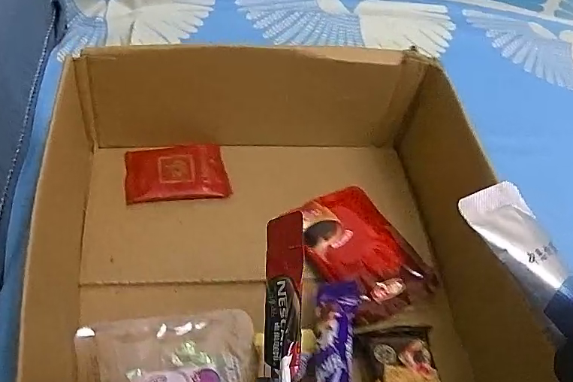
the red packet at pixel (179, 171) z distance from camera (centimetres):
44
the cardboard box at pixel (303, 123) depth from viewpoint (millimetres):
460
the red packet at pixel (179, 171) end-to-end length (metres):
0.08
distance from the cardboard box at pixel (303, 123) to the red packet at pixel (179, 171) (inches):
4
